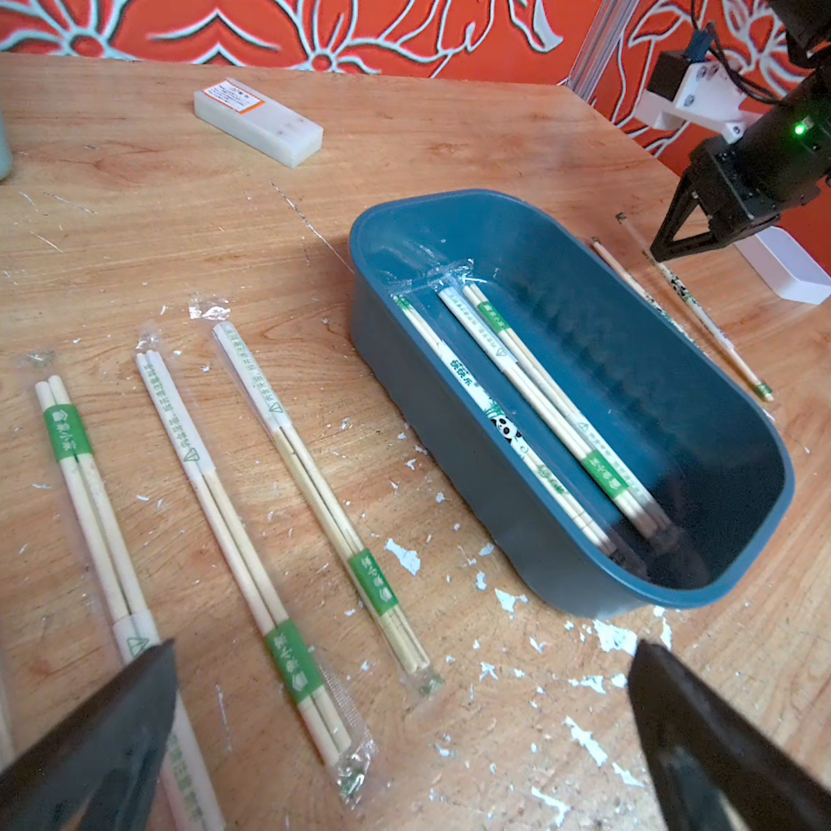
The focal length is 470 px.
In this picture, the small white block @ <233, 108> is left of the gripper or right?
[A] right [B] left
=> [B] left
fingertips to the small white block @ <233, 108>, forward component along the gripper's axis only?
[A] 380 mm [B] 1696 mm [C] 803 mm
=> [A] 380 mm
